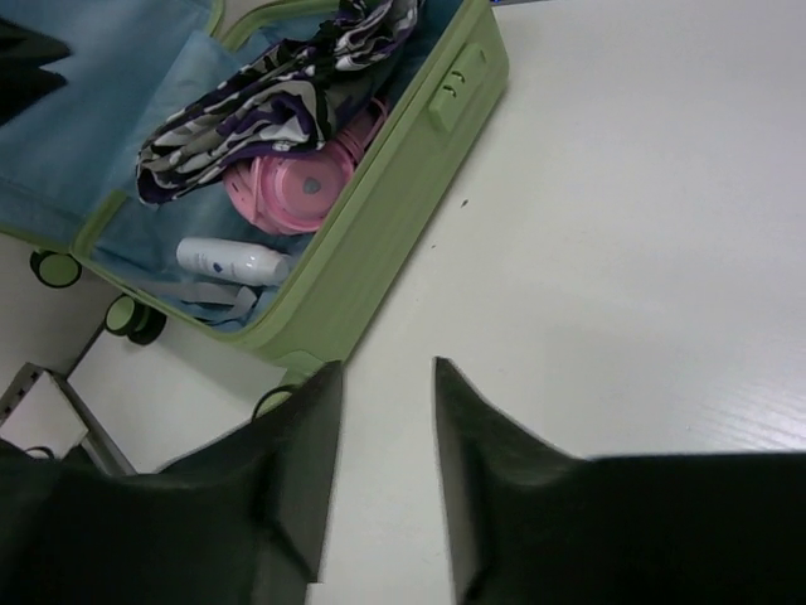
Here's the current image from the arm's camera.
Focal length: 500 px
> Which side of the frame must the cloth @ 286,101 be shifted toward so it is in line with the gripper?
Right
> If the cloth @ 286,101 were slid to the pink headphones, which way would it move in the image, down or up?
Down
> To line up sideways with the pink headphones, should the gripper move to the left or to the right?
Left
